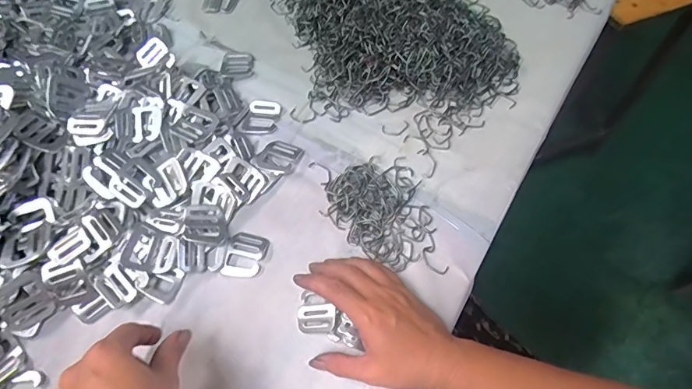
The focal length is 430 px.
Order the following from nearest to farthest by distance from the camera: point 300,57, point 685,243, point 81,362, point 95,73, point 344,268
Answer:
point 81,362 < point 344,268 < point 95,73 < point 300,57 < point 685,243

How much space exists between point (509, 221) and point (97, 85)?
1260 mm

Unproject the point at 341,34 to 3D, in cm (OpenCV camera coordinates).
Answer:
(-0.5, -19.7, 53.5)

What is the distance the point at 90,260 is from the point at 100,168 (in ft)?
0.309

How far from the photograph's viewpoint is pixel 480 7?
0.588 m

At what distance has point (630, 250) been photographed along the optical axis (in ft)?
4.507

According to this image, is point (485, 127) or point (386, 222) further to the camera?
point (485, 127)

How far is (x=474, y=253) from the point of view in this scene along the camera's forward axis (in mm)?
437

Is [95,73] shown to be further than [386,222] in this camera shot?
Yes

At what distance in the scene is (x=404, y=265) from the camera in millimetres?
429

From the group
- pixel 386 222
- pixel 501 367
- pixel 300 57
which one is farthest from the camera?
pixel 300 57

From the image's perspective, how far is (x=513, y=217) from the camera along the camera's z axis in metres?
1.422

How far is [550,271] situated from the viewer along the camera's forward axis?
1.359 meters

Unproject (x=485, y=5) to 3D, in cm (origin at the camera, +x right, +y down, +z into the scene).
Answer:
(19.1, -25.8, 59.3)

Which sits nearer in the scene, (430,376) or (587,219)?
(430,376)

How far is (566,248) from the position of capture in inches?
52.56

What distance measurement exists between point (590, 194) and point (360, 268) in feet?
4.060

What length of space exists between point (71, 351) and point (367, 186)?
322 mm

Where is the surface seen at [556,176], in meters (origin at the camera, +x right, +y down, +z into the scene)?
(0.675, -0.056, 1.390)

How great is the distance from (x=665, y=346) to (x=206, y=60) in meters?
1.350

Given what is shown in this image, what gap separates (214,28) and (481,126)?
0.381 m

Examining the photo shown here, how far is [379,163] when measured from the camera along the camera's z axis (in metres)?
0.484

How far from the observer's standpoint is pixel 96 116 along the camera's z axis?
452mm
